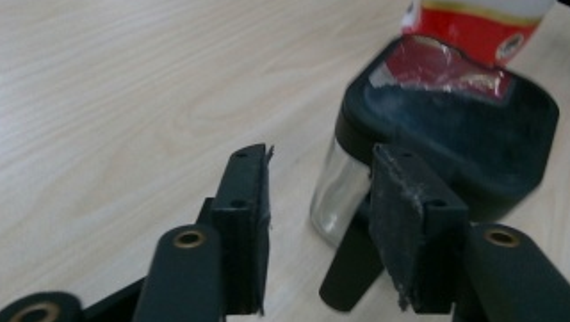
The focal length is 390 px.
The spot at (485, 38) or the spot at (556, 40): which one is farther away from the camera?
the spot at (556, 40)

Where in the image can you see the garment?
I don't see any garment in this image.

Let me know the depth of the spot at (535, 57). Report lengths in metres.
approx. 0.350 m

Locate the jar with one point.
(447, 125)

